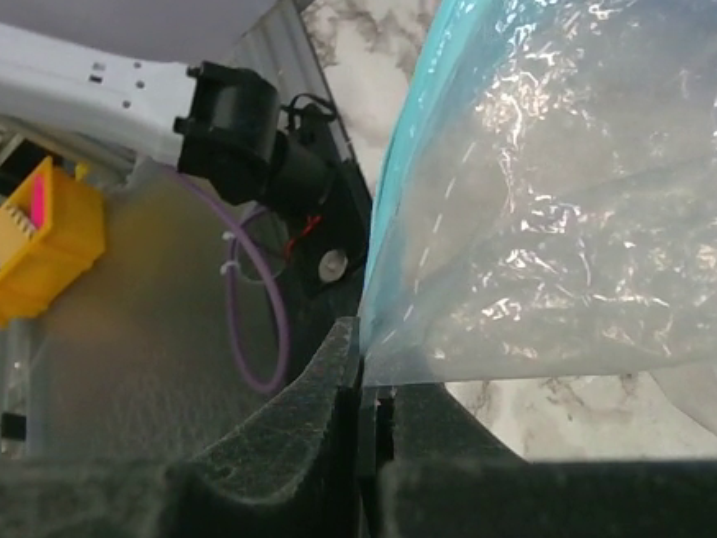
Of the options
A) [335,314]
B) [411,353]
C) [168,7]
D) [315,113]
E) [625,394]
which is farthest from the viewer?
[168,7]

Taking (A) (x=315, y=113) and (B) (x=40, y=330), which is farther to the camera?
(B) (x=40, y=330)

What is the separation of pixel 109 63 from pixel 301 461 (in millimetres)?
507

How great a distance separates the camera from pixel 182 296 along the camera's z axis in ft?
2.35

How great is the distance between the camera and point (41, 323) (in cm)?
90.2

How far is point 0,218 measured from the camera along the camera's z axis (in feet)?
2.94

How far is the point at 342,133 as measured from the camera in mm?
647

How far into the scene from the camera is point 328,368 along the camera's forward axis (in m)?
0.11

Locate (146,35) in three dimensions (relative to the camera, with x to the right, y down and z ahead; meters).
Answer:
(-0.234, -0.261, 0.797)

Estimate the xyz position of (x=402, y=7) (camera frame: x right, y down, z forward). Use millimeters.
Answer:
(42, -245, 653)

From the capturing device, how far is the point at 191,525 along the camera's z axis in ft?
0.11

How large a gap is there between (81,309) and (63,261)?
0.199 feet

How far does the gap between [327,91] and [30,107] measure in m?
0.28

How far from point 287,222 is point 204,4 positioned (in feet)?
1.02

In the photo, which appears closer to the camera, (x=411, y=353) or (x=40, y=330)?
(x=411, y=353)

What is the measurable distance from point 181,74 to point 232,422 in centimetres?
28.2

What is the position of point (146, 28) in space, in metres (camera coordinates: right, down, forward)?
(-0.232, -0.266, 0.790)

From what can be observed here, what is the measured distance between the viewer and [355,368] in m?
0.11

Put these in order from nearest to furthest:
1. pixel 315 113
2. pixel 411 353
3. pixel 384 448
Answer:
pixel 384 448
pixel 411 353
pixel 315 113

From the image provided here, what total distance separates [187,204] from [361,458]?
72.2 cm

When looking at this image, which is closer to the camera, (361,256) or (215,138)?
(215,138)

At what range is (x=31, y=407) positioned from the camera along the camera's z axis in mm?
841

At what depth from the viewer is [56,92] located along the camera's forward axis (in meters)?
0.50
